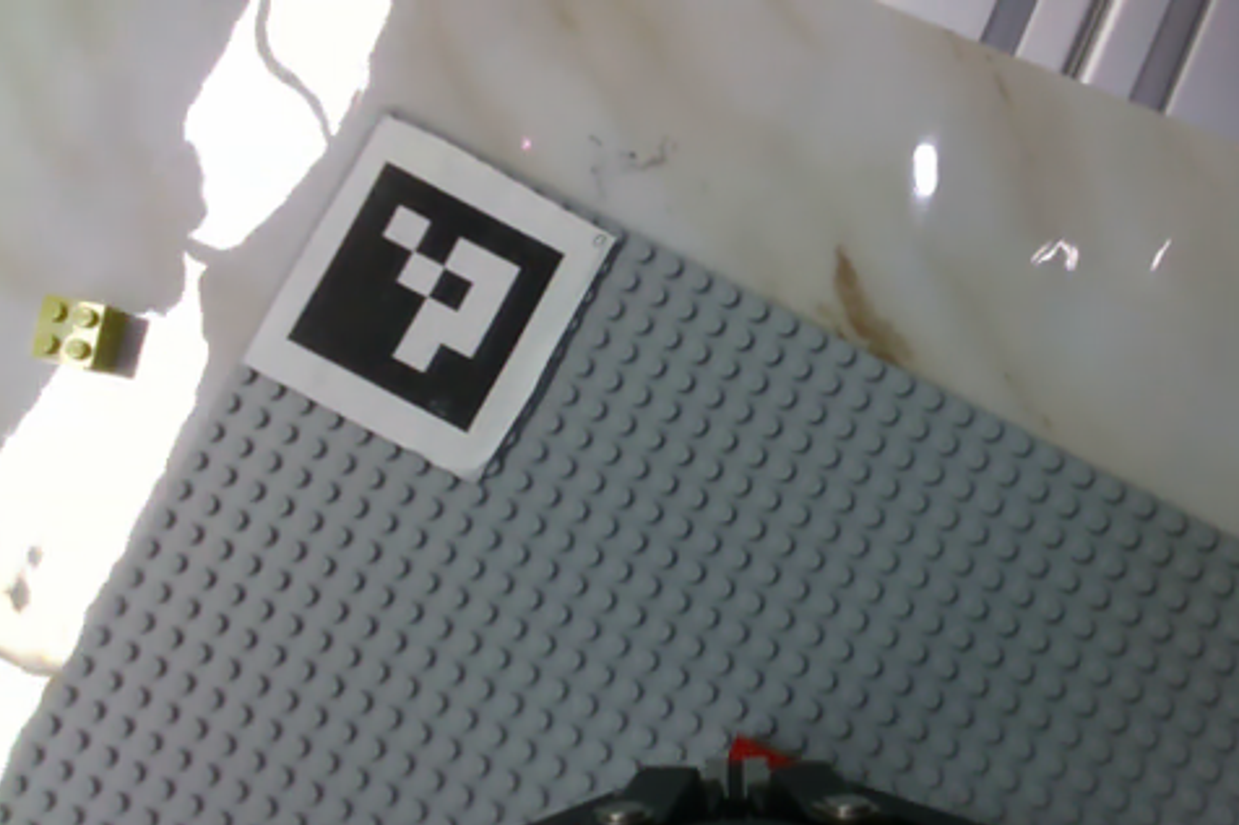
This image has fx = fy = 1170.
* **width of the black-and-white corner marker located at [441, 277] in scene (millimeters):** 66
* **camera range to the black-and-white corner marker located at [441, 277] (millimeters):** 290
